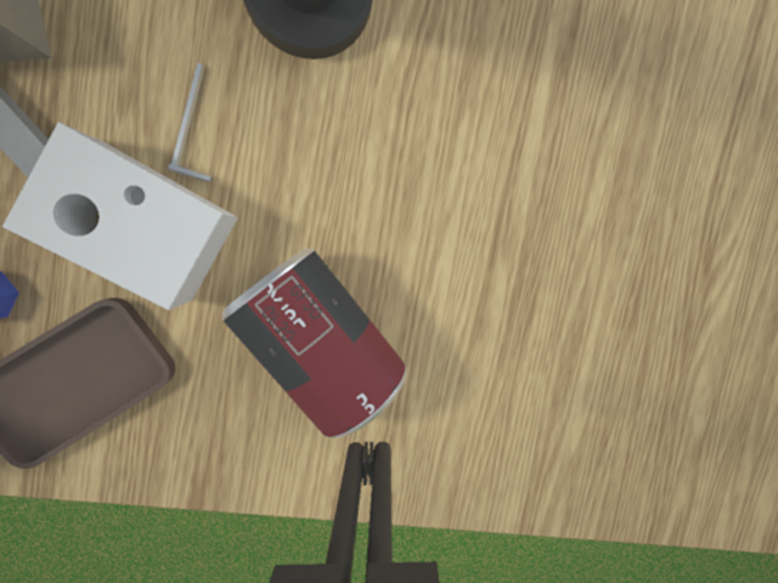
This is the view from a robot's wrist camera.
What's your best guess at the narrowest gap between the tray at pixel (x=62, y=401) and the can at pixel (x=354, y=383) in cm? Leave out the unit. 6.2
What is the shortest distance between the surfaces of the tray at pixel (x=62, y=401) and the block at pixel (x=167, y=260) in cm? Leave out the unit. 2.2
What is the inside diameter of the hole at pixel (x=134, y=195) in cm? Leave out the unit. 1.2
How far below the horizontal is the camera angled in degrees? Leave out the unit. 79
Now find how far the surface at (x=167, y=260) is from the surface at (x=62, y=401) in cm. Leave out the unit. 14.2
